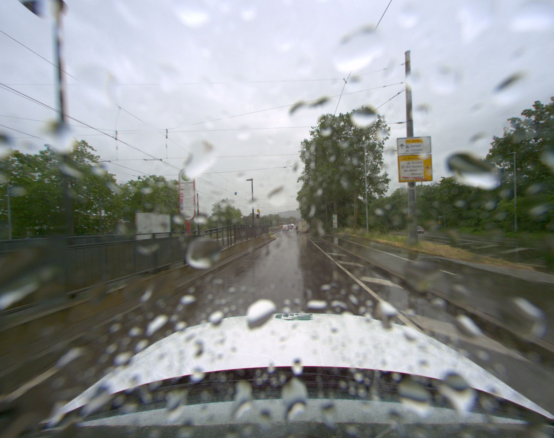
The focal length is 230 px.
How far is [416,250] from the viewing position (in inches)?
464

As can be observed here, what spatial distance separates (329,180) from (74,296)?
2252cm

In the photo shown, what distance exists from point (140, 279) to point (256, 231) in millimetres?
13526

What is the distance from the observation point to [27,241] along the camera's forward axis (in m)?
14.0

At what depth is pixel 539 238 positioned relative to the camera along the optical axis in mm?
17991

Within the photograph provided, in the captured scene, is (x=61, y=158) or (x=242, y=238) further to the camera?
(x=242, y=238)

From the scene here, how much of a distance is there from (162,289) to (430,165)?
48.3ft

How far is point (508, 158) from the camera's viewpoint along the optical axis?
34.4 metres

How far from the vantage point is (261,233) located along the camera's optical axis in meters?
21.1

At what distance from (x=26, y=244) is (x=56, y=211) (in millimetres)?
21748

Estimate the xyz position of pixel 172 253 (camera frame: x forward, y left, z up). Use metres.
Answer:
(6.40, 2.79, -0.92)

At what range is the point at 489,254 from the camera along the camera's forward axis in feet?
35.0

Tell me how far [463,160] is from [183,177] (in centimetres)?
1403

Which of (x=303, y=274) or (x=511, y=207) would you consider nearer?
(x=303, y=274)

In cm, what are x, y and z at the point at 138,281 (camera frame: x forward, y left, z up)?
(489, 282, -127)

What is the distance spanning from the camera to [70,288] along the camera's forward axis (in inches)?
144

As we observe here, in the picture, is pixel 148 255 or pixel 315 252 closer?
pixel 148 255

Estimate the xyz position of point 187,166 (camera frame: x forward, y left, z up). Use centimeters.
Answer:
(812, 300, 177)

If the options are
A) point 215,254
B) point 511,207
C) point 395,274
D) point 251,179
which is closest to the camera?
point 395,274

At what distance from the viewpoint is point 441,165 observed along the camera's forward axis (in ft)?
41.6

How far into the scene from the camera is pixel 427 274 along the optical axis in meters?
6.04

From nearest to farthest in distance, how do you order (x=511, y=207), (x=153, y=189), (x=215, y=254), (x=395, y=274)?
(x=395, y=274) < (x=215, y=254) < (x=511, y=207) < (x=153, y=189)

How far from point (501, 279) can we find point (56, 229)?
1962 inches
